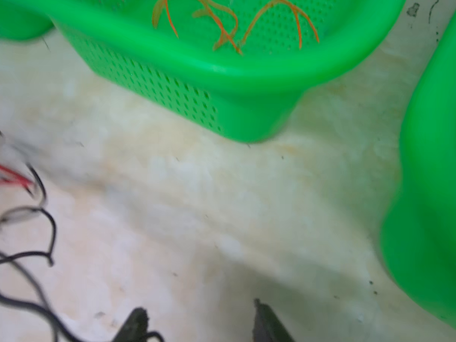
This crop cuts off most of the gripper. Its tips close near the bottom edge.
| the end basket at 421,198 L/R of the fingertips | Right. |
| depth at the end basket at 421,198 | 3 inches. |
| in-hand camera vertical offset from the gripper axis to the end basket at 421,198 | Up by 2 inches. |
